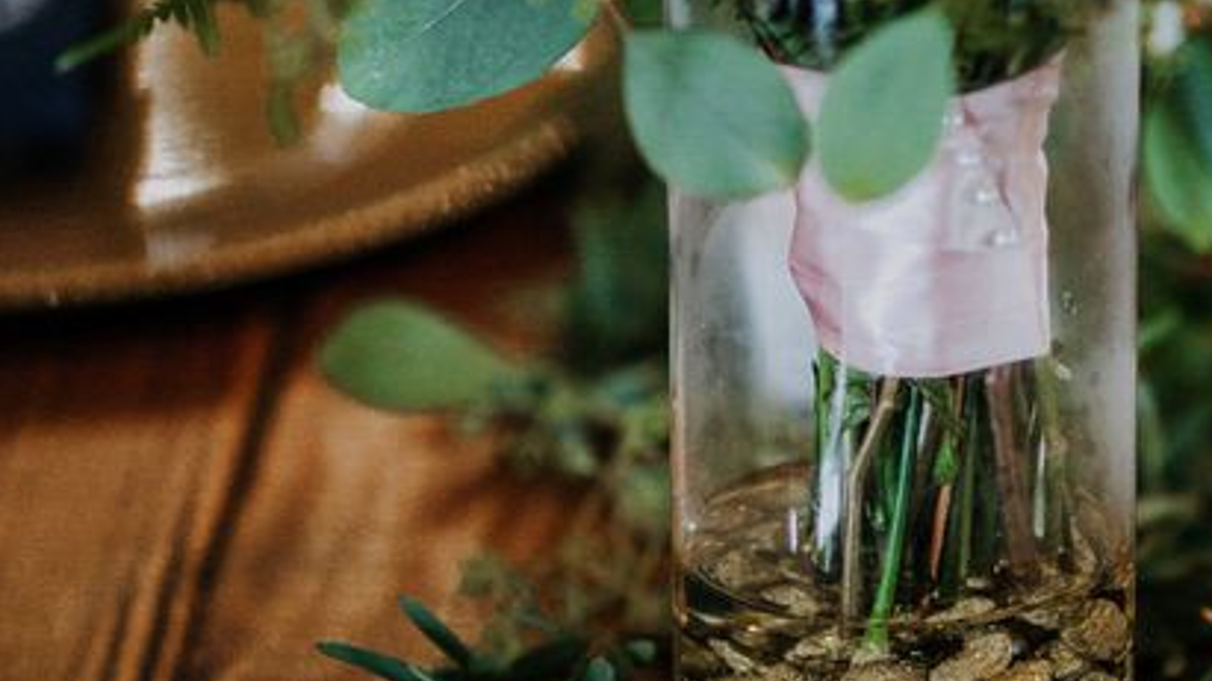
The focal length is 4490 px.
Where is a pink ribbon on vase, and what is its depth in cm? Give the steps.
Position in the image: (936, 243)
Edge pixels: (847, 364), (1057, 60)
Span in pixels = sqrt((1057 - 847)^2 + (364 - 60)^2) = 369 px
Actual span: about 7.7 cm
Depth = focal length * actual span / span in pixels = 4490 * 7.7 / 369 = 93.7 cm
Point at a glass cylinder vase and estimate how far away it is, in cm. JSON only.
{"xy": [912, 482], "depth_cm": 96.3}
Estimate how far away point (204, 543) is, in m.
1.162
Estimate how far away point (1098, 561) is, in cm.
98.6
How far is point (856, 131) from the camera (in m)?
0.872
